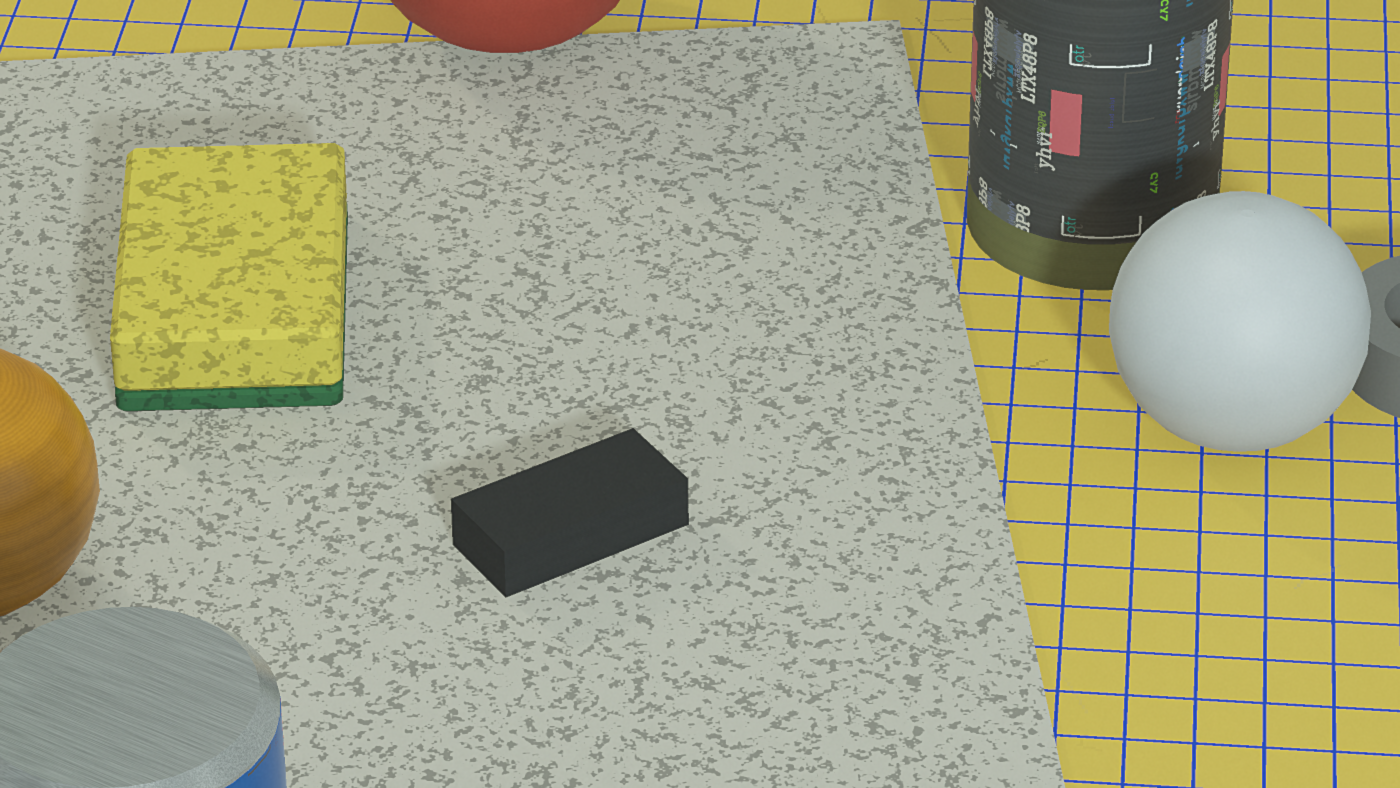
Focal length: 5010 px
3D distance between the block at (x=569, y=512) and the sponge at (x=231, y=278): 13 centimeters
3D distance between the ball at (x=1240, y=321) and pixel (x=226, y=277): 27 centimeters
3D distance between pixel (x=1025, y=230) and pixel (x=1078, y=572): 13 centimeters
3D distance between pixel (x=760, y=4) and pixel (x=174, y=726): 51 centimeters
